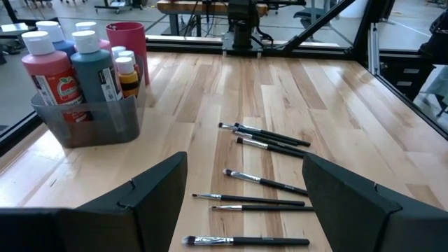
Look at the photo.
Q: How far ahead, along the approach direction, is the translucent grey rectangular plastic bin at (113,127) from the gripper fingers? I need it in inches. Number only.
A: 9.0
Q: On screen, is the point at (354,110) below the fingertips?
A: no
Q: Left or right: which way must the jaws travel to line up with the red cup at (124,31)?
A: left
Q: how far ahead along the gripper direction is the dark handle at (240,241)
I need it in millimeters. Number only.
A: 91
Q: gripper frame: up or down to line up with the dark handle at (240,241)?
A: down
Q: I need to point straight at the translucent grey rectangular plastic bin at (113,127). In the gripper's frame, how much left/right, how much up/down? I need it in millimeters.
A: left 183, down 61
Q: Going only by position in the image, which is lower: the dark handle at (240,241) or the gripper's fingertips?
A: the dark handle at (240,241)
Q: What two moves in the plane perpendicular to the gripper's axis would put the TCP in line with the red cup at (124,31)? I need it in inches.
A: left 8.3, up 3.3
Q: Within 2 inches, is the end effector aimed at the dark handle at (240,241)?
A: no
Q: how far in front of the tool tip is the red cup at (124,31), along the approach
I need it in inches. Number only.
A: 15.2
